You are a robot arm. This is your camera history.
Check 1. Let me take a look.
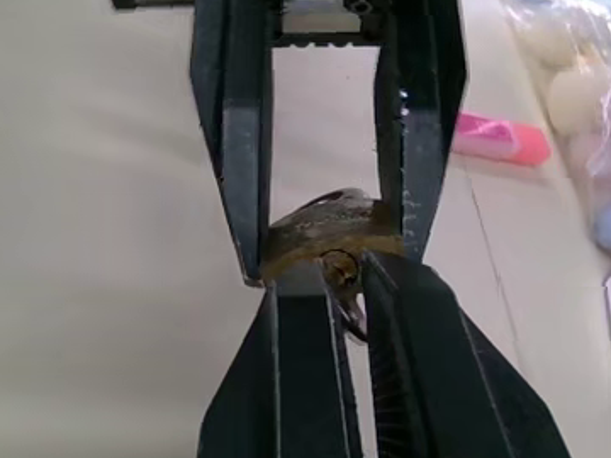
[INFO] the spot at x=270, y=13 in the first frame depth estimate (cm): 13.9
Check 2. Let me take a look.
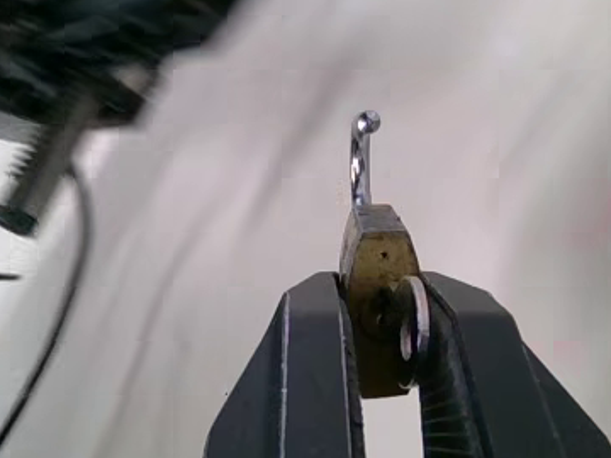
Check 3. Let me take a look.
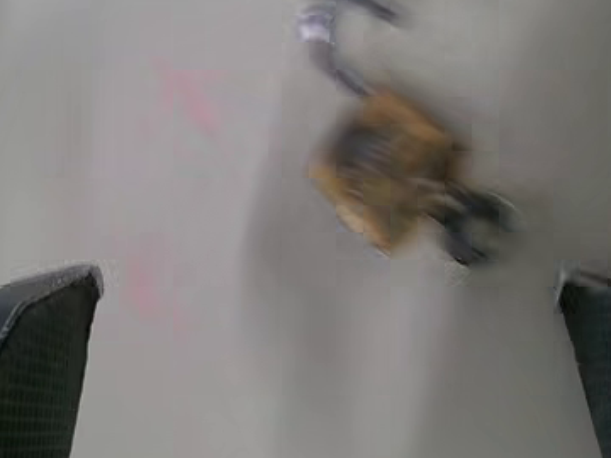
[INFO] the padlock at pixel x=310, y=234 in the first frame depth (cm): 11.7
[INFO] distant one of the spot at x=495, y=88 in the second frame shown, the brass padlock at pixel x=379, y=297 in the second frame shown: spot at x=495, y=88 in the second frame shown
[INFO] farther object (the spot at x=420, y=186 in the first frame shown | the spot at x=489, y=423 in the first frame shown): spot at x=420, y=186 in the first frame shown
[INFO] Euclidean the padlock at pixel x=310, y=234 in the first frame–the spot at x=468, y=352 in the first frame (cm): 5.1
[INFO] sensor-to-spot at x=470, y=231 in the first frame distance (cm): 39.2
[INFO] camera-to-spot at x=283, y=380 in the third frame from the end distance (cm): 6.7
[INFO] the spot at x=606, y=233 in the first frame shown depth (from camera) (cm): 46.3
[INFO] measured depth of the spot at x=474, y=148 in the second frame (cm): 22.9
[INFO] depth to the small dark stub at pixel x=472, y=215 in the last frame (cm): 11.3
